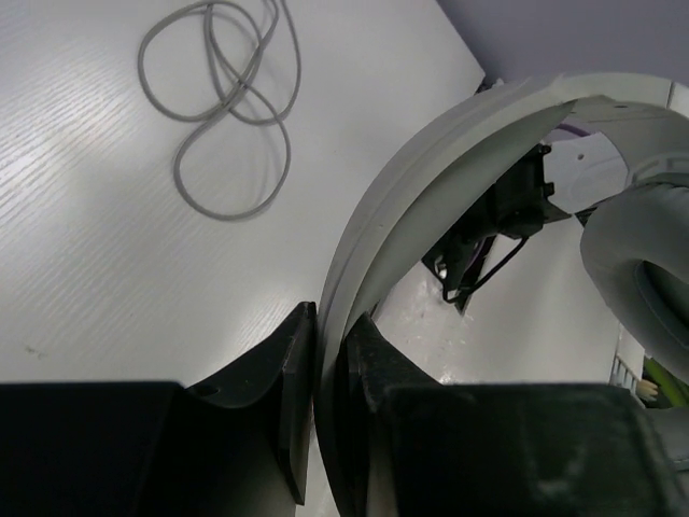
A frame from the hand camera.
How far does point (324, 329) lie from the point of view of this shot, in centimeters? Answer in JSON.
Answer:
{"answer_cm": 11}
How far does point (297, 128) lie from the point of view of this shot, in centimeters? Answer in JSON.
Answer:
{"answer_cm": 43}
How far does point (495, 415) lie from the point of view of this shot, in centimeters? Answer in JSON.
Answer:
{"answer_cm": 3}
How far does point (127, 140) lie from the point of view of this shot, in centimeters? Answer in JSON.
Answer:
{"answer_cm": 33}
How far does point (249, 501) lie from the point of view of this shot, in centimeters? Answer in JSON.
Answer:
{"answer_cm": 6}
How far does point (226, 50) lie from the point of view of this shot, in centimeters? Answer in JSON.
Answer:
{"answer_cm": 40}
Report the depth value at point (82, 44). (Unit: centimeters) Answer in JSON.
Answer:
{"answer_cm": 32}
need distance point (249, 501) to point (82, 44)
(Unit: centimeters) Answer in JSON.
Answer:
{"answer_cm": 38}
